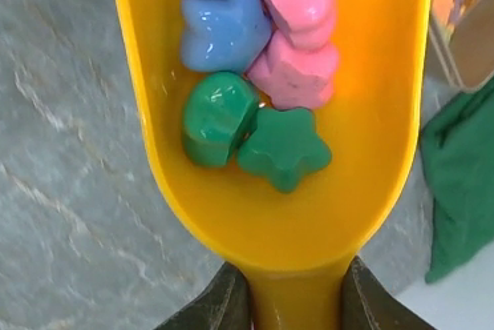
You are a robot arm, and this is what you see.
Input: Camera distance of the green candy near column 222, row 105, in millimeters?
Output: Around 107mm.
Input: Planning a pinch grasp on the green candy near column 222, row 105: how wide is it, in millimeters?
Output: Roughly 14mm.
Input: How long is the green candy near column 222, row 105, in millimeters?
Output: Maybe 21mm.
